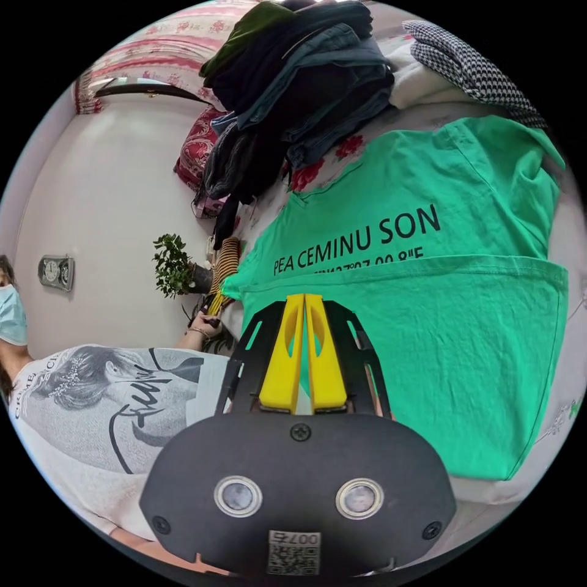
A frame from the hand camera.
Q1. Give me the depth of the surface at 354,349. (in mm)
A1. It's 78 mm away.

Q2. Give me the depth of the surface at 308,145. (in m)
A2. Maybe 0.326 m.

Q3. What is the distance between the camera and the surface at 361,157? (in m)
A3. I'd say 0.236 m.

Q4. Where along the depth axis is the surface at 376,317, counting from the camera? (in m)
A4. It's 0.196 m away.

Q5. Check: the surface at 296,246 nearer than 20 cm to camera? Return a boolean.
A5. false

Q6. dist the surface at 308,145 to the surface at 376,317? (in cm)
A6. I get 43.3 cm.

